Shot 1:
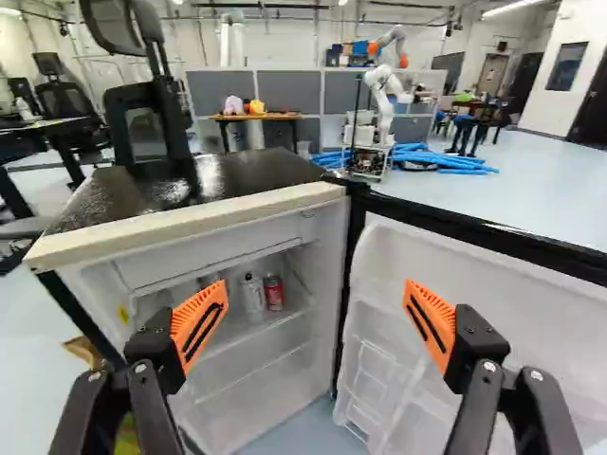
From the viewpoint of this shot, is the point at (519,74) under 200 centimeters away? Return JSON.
{"result": false}
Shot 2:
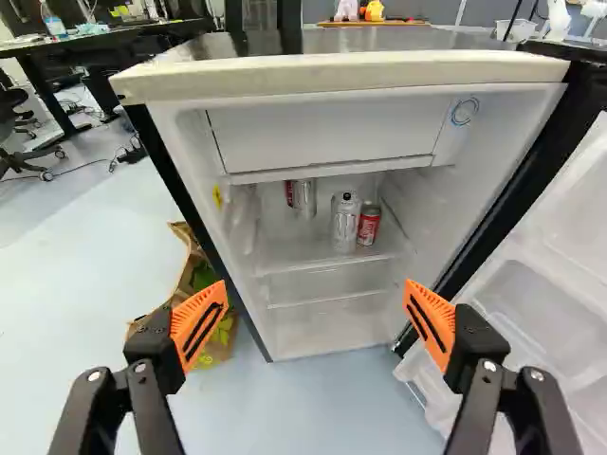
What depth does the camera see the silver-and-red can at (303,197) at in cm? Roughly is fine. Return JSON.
{"result_cm": 59}
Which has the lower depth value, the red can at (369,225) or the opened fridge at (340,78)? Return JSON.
{"result": "opened fridge"}
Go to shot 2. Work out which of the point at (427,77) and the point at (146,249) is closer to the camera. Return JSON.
{"result": "point at (427,77)"}
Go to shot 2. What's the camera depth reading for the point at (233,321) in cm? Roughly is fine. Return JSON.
{"result_cm": 82}
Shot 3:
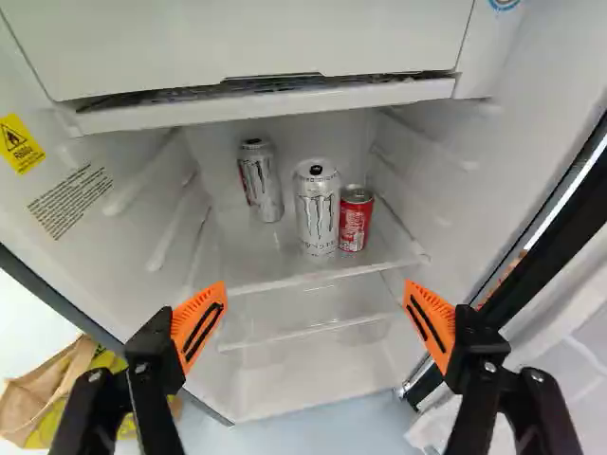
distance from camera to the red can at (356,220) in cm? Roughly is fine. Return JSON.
{"result_cm": 35}
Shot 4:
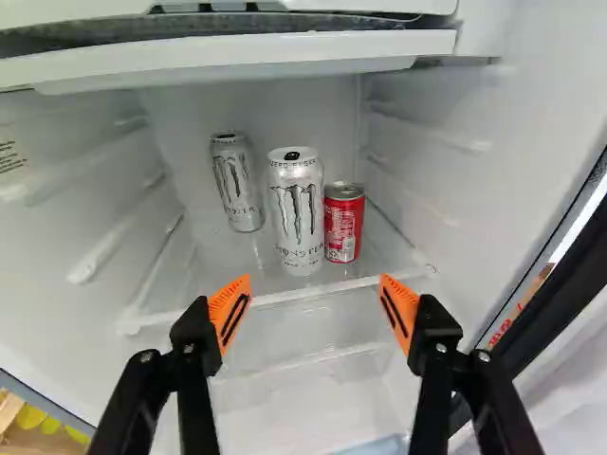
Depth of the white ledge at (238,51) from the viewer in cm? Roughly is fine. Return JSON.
{"result_cm": 15}
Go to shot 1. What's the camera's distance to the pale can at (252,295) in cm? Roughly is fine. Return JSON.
{"result_cm": 57}
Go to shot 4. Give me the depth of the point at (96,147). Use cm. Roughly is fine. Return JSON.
{"result_cm": 25}
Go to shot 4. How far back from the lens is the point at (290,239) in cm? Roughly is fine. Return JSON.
{"result_cm": 27}
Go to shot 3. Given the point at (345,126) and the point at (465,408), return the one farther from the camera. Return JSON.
{"result": "point at (345,126)"}
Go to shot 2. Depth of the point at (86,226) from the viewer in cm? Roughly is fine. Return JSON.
{"result_cm": 123}
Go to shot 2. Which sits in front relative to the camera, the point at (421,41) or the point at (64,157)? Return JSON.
{"result": "point at (421,41)"}
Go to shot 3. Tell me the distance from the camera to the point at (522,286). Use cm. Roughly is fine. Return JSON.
{"result_cm": 24}
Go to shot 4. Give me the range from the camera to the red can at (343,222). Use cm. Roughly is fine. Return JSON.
{"result_cm": 29}
